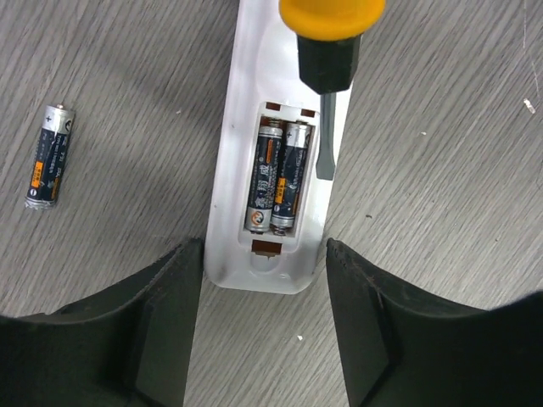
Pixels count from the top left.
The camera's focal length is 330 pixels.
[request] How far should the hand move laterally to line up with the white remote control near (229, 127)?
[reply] 13 millimeters left
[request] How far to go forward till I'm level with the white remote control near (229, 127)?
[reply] 25 millimeters
